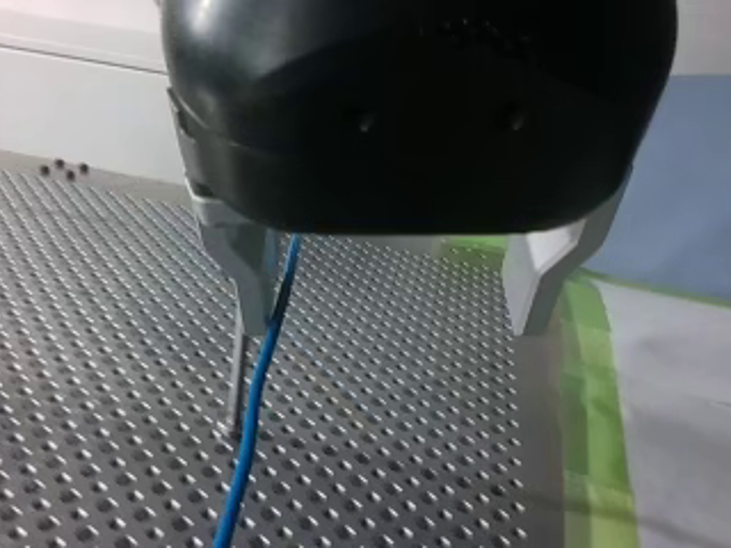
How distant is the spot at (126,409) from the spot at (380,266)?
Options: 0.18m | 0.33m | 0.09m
0.33m
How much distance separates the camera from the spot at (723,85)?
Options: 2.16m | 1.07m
1.07m
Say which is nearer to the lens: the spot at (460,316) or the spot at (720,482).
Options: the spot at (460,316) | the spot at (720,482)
the spot at (720,482)
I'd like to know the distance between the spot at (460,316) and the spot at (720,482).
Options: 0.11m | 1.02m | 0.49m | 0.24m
0.24m
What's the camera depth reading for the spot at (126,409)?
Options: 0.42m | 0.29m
0.42m
